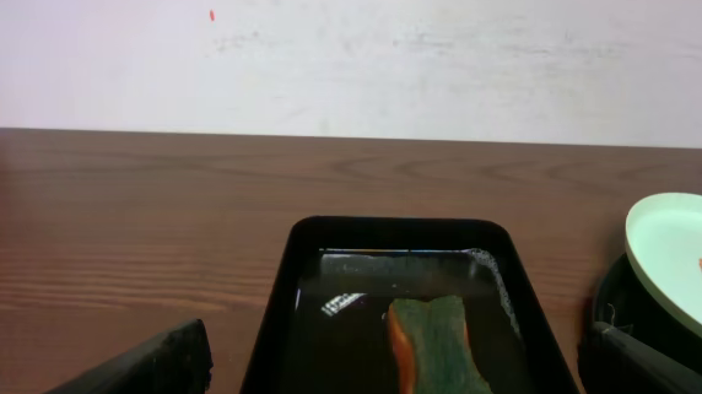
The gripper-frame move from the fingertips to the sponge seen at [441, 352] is 2.9cm right, 12.4cm down and 11.2cm forward.
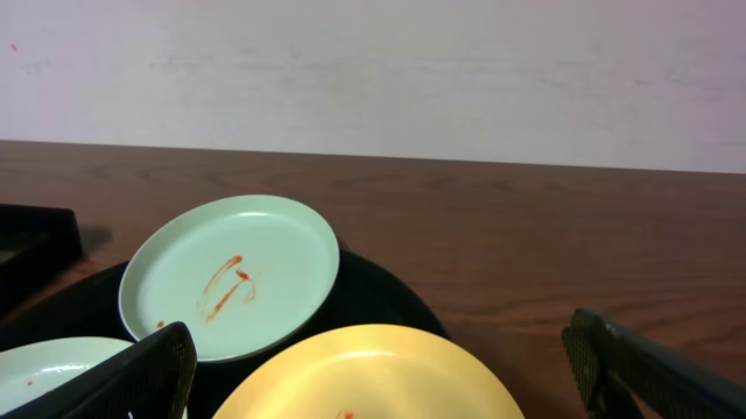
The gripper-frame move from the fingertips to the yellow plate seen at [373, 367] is 0.2cm right, 13.5cm down and 11.8cm forward.
